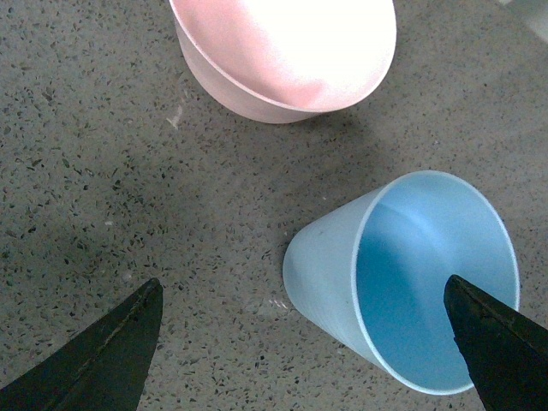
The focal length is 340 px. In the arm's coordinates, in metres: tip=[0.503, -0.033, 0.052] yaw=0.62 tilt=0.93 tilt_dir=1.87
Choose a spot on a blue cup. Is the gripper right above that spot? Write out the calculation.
Blue cup: pixel (411, 274)
Where the gripper would land: (227, 302)
Offset right in the image ≈ 0.076 m
Offset up in the image ≈ 0.013 m
Image right, in the arm's axes = (cos(yaw), sin(yaw)) = (cos(0.62), sin(0.62)) = (0.814, 0.581)
Image up, in the arm's axes = (-sin(yaw), cos(yaw)) = (-0.581, 0.814)
Move = offset right × image right + offset up × image up = 0.076 × (0.814, 0.581) + 0.013 × (-0.581, 0.814) = (0.054, 0.055) m
Goal = tip + move = (0.503, -0.033) + (0.054, 0.055) = (0.557, 0.022) m
Length of the move = √(0.054² + 0.055²) = 0.077 m
Lined up (within 0.02 m)? 0.077 ≥ 0.02, so no
